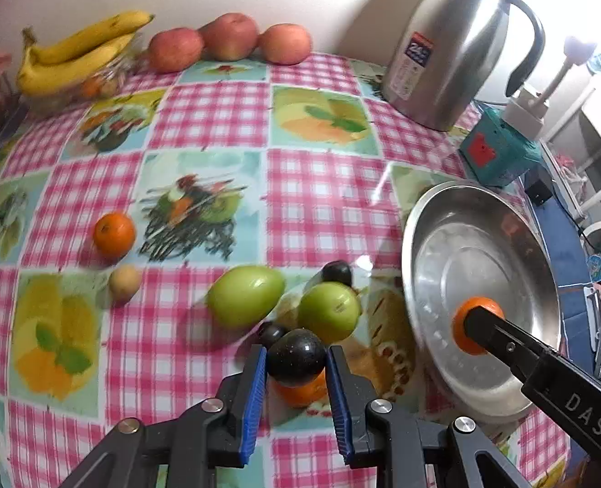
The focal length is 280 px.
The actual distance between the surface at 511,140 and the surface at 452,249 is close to 16 cm.
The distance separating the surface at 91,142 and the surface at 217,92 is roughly 16 cm.
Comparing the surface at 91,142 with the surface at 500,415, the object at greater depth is the surface at 91,142.
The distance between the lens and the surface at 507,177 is 29 cm.
